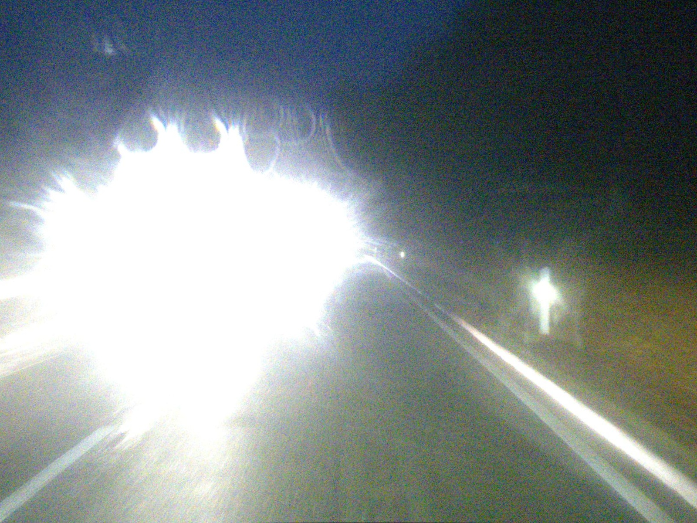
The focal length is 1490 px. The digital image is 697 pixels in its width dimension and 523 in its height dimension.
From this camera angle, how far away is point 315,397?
14.3m

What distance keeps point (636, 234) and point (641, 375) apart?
1369 cm

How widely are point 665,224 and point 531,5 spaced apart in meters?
8.44

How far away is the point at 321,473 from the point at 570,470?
166 centimetres

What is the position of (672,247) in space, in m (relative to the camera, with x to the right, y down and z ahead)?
(5.07, -0.21, 23.28)

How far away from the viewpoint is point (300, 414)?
42.6 feet

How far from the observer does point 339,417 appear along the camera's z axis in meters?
12.6

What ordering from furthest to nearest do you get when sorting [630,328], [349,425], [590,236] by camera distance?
[590,236] > [630,328] > [349,425]

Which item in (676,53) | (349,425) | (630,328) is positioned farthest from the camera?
(676,53)

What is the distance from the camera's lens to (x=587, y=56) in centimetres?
3935

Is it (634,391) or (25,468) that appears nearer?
(25,468)

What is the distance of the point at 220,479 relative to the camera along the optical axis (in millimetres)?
9297

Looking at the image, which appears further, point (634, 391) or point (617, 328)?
point (617, 328)

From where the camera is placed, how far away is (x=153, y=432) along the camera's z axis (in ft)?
38.2

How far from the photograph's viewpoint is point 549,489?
364 inches

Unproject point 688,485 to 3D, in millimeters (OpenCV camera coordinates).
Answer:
(2050, 1342, 8981)

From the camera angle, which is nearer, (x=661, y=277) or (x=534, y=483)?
(x=534, y=483)

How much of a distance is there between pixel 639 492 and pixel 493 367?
8947 mm

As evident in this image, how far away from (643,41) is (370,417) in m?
20.2

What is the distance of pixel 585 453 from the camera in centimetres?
1079

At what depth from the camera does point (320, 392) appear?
49.3 ft

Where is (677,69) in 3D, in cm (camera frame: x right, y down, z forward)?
(637, -370, 2879)

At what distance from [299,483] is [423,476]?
2.81 ft
